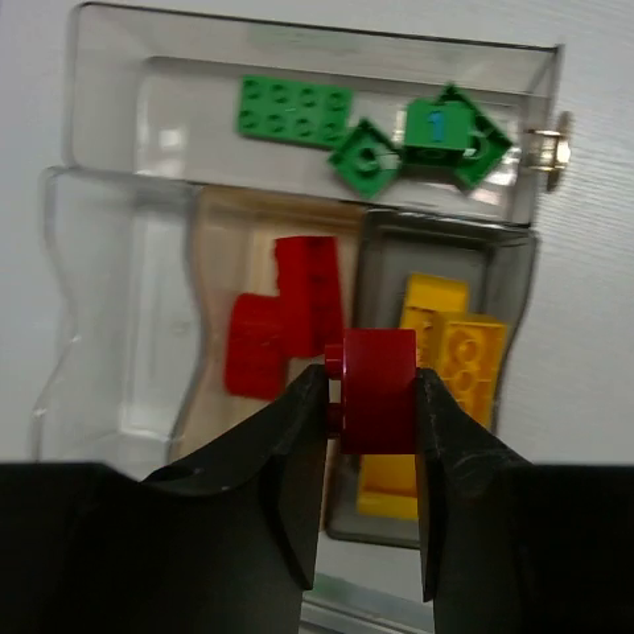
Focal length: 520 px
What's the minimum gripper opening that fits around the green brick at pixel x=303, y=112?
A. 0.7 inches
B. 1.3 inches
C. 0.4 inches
B
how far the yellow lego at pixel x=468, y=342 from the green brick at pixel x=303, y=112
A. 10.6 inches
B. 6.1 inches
B
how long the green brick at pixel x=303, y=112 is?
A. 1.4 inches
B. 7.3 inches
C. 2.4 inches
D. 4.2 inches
C
